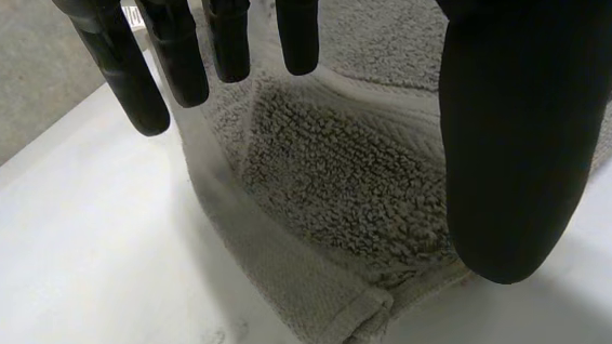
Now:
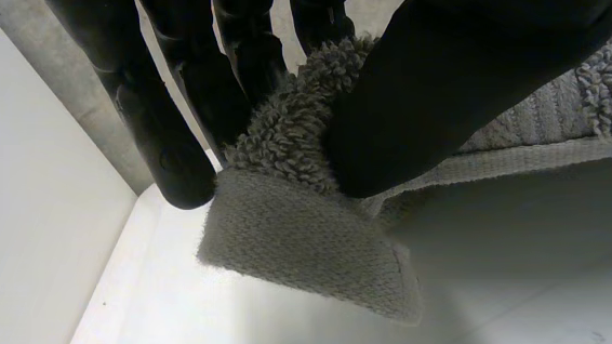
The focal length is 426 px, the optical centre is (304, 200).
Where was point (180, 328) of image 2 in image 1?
out of view
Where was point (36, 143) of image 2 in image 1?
out of view
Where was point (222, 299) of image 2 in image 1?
[8, 306]
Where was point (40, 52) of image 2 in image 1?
out of view
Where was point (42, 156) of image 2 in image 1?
out of view
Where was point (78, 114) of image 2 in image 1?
out of view
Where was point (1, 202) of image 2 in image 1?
out of view
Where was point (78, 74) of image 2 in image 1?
out of view
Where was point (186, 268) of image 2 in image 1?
out of view
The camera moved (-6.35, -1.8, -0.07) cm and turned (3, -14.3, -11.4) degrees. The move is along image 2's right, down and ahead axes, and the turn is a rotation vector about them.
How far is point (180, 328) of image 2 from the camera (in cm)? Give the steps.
Same point in image 1: out of view, so can't triangulate
Depth ≈ 27.9 cm
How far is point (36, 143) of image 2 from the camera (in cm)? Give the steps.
Same point in image 1: out of view, so can't triangulate
Depth ≈ 48.5 cm
